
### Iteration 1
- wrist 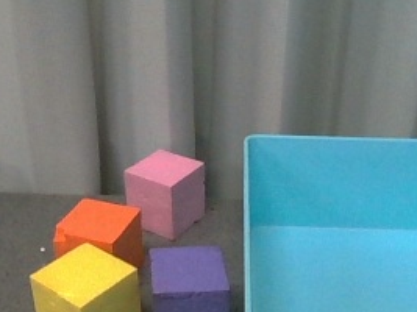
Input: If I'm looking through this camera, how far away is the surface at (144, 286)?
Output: Looking through the camera, the surface at (144, 286) is about 0.553 m away.
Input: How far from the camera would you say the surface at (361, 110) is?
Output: From where the picture was taken, the surface at (361, 110) is about 0.712 m away.

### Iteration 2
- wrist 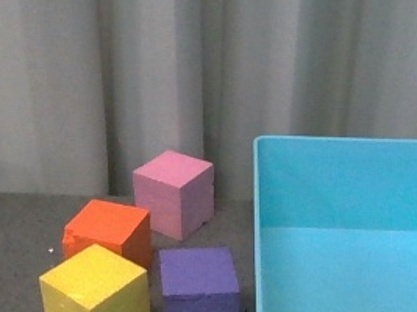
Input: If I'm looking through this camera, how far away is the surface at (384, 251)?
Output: Measured from the camera, the surface at (384, 251) is 0.610 m away.
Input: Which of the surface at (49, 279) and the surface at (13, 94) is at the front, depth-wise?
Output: Of the surface at (13, 94) and the surface at (49, 279), the one nearer the lens is the surface at (49, 279).
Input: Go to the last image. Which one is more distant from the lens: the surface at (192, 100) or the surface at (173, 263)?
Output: Out of the surface at (192, 100) and the surface at (173, 263), the one further from the camera is the surface at (192, 100).
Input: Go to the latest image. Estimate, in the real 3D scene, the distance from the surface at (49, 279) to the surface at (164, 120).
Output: The real-world distance between the surface at (49, 279) and the surface at (164, 120) is approximately 0.265 m.
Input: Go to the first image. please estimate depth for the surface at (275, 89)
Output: The photo places the surface at (275, 89) at a depth of 0.671 m.
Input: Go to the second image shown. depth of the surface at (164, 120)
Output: Seen from the camera, the surface at (164, 120) lies at a depth of 0.679 m.
